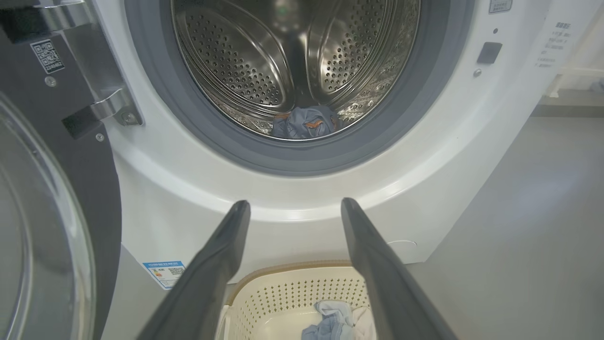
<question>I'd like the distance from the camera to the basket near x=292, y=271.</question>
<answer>14.6 inches.</answer>
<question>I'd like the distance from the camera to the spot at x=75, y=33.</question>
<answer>6.4 inches.</answer>
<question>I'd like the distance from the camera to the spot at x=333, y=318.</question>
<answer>16.3 inches.</answer>
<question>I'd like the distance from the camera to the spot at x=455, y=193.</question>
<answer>14.1 inches.</answer>
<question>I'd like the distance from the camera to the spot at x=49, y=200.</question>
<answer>4.1 inches.</answer>
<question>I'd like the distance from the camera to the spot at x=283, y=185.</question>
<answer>12.8 inches.</answer>
